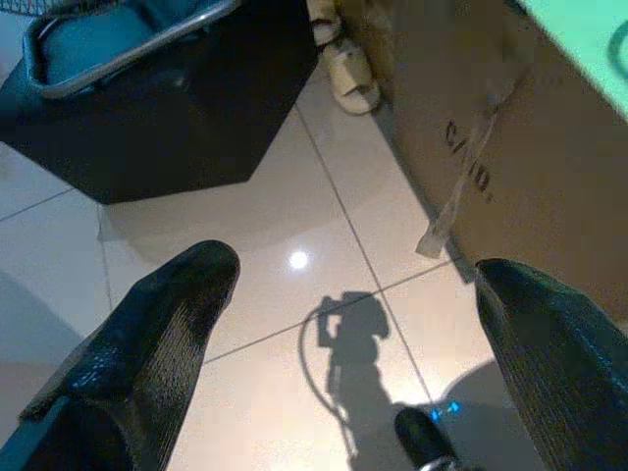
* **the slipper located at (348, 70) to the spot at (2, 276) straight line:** 89.2 cm
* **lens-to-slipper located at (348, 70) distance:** 86.0 cm
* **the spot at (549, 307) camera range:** 7.2 cm
